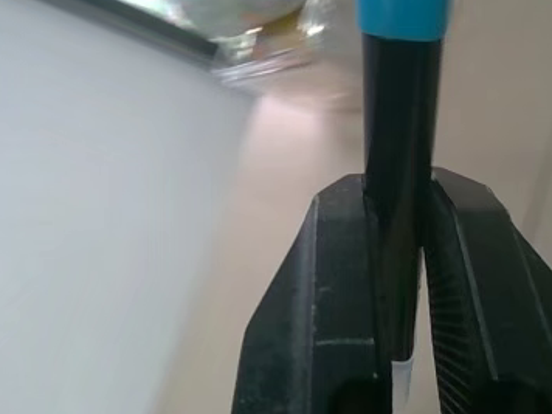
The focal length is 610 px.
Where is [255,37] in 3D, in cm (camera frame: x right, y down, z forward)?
(-1.1, -9.4, 33.8)

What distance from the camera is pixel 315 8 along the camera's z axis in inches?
12.12

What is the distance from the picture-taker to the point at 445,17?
0.072 metres

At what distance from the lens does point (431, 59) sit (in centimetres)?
7.4

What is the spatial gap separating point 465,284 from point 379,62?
29 millimetres

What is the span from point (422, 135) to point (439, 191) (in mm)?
11

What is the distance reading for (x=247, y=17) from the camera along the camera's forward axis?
32.0 cm

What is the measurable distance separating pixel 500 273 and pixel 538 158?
0.642ft

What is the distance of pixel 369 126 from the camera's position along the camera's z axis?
8.0cm

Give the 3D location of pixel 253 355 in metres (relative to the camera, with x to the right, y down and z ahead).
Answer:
(-0.002, 0.015, 0.066)

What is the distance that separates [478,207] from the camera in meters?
0.080

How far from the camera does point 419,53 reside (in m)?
0.072

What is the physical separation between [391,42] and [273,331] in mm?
36

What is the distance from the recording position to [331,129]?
45.0 centimetres

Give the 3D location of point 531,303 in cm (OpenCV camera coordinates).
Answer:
(2.8, 1.0, 6.5)

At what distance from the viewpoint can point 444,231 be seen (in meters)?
0.079
